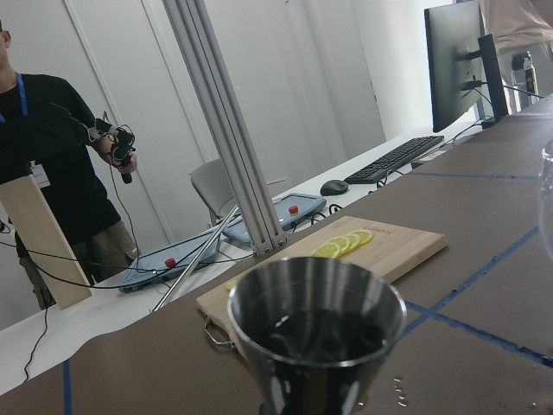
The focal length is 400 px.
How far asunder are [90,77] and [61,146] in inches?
55.83

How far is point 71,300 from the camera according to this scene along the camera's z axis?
1.190 meters

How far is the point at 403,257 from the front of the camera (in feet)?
1.857

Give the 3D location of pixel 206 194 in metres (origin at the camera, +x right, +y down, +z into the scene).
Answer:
(-0.366, -0.082, 2.100)

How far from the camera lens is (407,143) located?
1.594 metres

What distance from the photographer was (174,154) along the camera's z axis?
8.565 feet

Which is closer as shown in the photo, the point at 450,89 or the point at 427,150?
the point at 450,89

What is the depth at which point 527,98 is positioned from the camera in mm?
1270

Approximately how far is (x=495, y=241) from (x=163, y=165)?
2301mm

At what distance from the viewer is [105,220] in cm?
158.0

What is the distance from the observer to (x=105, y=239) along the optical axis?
1574 millimetres

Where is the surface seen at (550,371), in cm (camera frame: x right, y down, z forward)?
(23.2, 13.7, 33.8)

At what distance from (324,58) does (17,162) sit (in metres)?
2.047

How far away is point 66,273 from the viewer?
46.29 inches

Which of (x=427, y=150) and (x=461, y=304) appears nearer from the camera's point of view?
(x=461, y=304)

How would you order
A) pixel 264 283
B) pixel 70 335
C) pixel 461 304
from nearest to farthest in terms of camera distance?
pixel 264 283, pixel 461 304, pixel 70 335

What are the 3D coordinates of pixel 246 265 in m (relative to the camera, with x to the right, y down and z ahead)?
(-0.056, 0.104, 0.744)

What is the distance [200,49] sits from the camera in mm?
682

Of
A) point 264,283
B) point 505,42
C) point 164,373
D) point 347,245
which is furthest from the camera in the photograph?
point 505,42

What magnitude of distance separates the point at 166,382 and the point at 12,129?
930mm

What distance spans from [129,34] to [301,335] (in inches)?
103.62

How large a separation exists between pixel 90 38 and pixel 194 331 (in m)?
2.291

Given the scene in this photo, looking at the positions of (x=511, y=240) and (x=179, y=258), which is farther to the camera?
(x=179, y=258)
